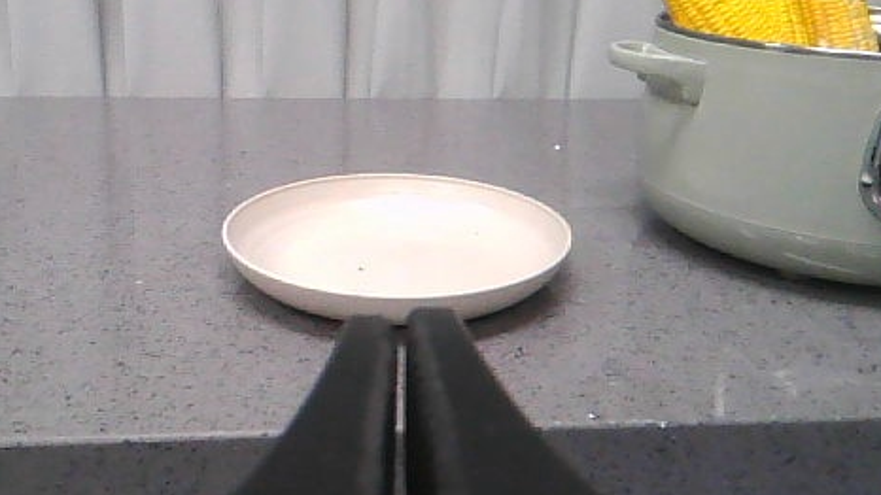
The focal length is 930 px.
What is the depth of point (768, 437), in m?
0.395
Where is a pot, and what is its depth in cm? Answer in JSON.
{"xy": [836, 165], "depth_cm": 48.3}
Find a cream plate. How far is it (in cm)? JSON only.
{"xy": [362, 244], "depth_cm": 54.7}
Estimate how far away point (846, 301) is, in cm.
50.7
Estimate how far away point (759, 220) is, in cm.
50.8
